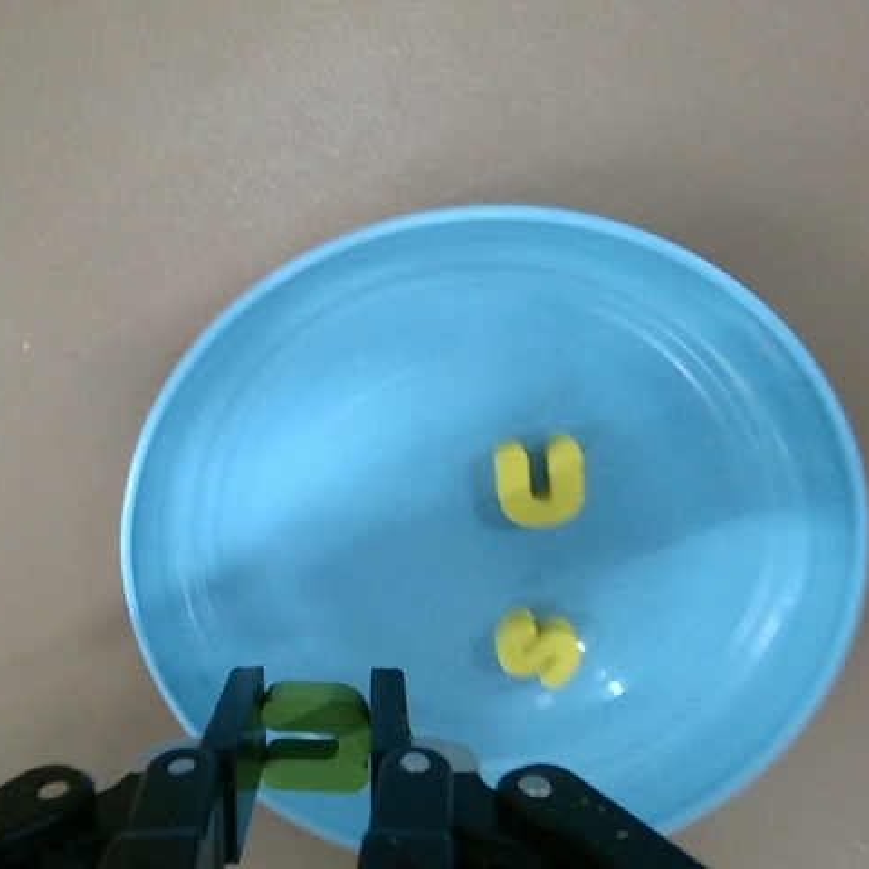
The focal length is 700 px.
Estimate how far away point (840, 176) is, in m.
0.177
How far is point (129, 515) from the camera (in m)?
0.189
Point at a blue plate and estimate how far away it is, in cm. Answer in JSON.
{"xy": [315, 455], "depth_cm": 20.1}
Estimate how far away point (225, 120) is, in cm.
18.2
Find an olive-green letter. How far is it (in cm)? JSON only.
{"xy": [317, 703], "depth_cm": 14.7}
